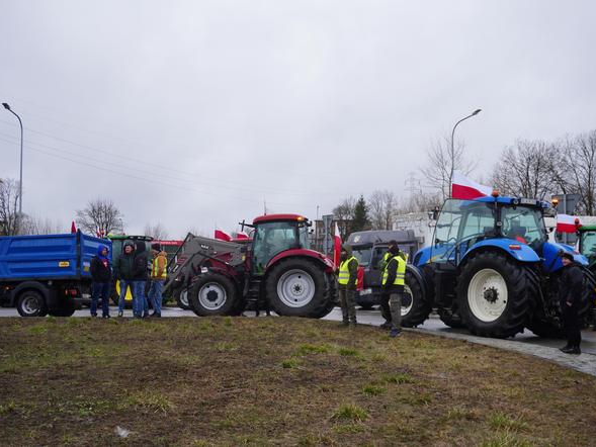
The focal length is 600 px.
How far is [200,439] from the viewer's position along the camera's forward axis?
4479 millimetres

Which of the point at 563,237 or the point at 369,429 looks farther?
the point at 563,237

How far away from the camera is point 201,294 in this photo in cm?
1432

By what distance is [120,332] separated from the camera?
1046 centimetres

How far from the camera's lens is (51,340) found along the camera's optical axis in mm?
9254

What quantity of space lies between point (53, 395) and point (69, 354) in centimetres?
241

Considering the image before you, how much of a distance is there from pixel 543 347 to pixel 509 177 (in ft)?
100

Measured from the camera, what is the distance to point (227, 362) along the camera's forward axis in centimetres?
750

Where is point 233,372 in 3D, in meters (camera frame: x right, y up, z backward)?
(-0.75, -1.73, -6.88)

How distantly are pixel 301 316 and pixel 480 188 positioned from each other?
4.76m

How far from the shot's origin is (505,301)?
36.0 feet

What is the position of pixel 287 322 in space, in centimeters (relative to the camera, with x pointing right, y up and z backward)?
(-20, -197, -1187)

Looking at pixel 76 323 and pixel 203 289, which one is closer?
pixel 76 323

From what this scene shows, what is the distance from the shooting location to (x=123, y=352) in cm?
820

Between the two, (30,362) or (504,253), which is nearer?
(30,362)

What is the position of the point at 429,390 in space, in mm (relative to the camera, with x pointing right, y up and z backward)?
(1361, -1734, -6200)

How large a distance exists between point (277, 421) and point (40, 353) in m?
4.46

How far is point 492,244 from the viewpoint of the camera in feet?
36.3

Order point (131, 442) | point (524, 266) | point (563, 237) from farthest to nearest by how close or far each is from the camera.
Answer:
point (563, 237) → point (524, 266) → point (131, 442)

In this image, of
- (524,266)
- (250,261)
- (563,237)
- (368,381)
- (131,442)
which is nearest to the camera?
(131,442)

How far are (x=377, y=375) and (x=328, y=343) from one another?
2430 mm

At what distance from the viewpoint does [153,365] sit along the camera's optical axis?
7232mm

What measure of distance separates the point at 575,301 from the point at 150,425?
7.18m
